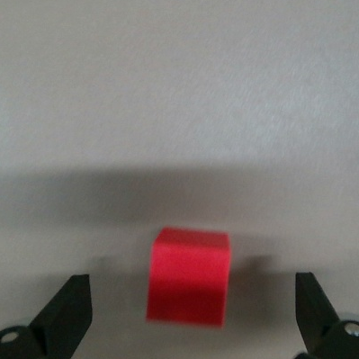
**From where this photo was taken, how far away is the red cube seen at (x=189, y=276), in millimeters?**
152 millimeters

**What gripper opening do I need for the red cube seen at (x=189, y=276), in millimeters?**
35 millimeters

